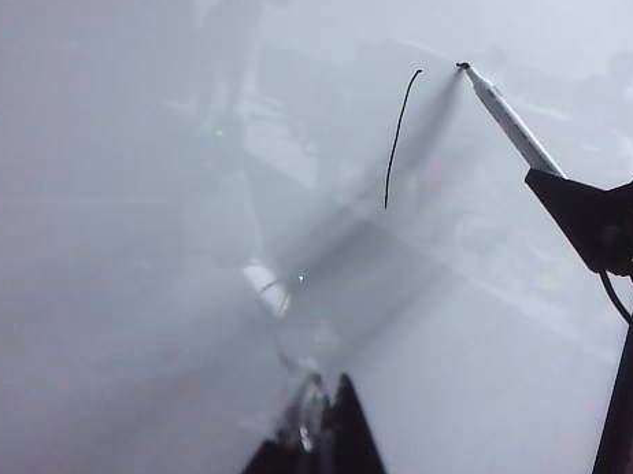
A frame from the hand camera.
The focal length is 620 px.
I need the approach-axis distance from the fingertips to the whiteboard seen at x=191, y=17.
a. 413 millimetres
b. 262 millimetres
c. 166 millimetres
b. 262 millimetres
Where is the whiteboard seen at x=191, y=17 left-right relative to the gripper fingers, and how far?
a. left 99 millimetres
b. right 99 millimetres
a. left 99 millimetres
